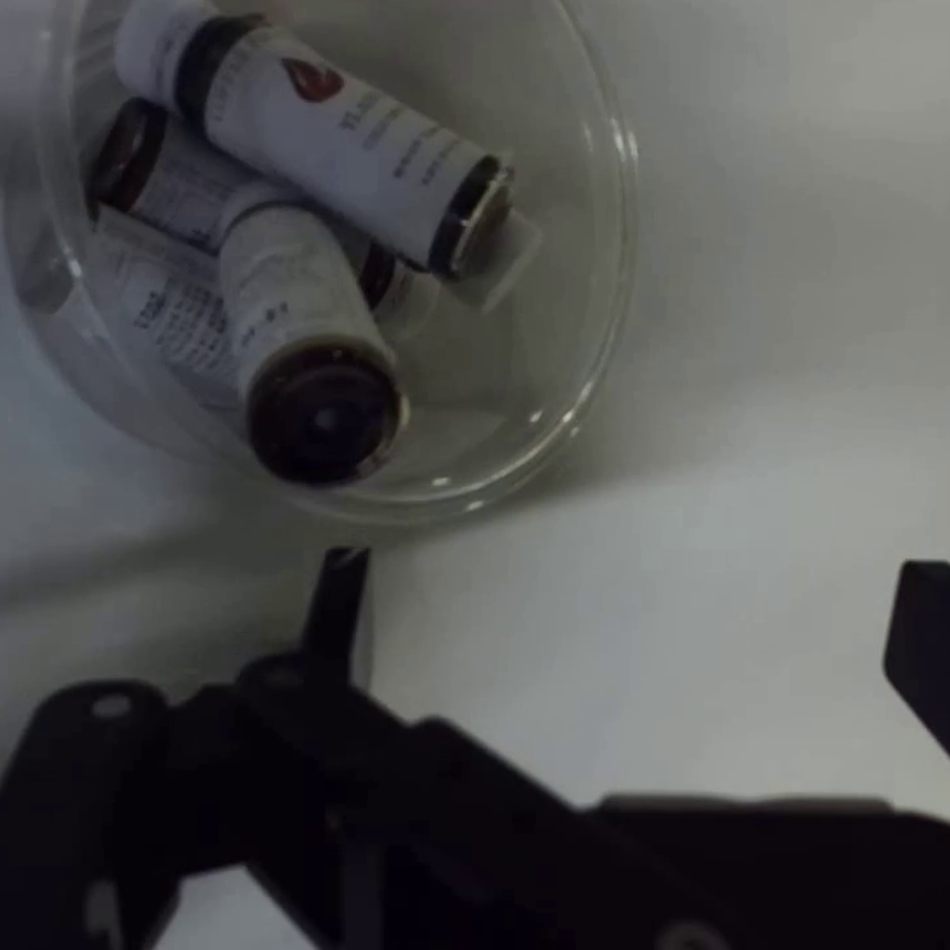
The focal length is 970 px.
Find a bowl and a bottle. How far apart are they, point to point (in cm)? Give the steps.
Bowl: pixel (488, 61), depth ≈ 26.7 cm
Bottle: pixel (296, 116), depth ≈ 17.5 cm
Gap across the image ≈ 6.3 cm
Depth gap = 26.7 − 17.5 = 9.2 cm
Distance = √(gap across the image² + depth gap²) = √(6.3² + 9.2²) = 11.2 cm
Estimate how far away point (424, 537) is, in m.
0.26
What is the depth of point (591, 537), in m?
0.30
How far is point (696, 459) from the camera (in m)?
0.33
